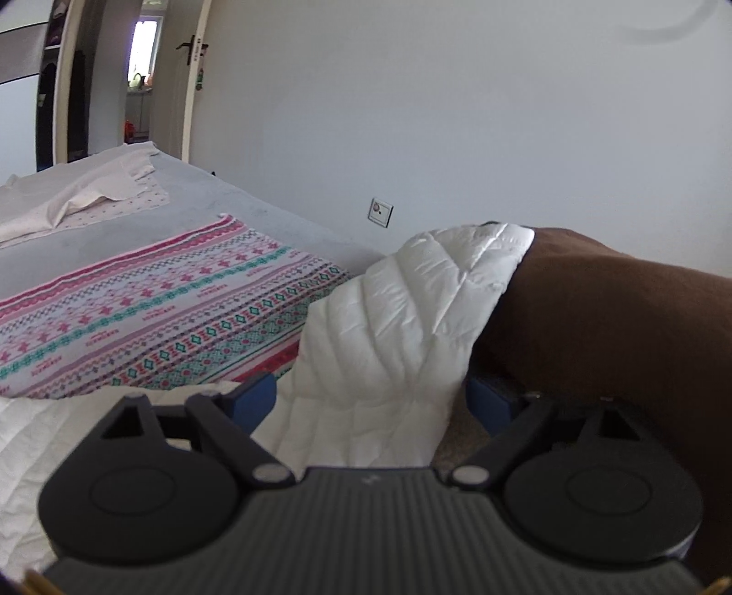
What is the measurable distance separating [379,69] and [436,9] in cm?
30.1

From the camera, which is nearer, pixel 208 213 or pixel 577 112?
pixel 208 213

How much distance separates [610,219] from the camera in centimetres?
77.8

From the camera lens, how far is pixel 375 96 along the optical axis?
1027mm

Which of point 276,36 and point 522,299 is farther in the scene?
point 276,36

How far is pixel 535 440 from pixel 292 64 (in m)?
1.501

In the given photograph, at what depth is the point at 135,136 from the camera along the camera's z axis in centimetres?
295.3

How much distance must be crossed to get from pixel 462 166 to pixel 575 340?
968 mm

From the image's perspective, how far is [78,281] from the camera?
1.066 ft

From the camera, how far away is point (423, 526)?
0.043 metres

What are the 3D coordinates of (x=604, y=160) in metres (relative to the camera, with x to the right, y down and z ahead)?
(0.652, -0.376, 0.730)

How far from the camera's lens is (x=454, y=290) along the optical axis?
0.549 feet

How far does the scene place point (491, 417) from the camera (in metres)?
0.105

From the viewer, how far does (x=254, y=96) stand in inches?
51.69

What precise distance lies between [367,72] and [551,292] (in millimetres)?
1163

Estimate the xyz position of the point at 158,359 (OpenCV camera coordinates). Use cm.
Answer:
(-18.9, 5.7, 25.8)

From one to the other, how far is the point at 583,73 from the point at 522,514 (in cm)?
106.2

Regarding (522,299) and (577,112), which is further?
(577,112)

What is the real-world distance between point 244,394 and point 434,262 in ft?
0.377

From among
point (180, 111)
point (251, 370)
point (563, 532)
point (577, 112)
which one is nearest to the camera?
point (563, 532)

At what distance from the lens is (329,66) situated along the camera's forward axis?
1067 mm

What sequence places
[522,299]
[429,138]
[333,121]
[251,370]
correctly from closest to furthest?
[522,299] → [251,370] → [429,138] → [333,121]

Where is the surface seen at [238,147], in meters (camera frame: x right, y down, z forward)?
(-0.649, -0.727, 1.474)
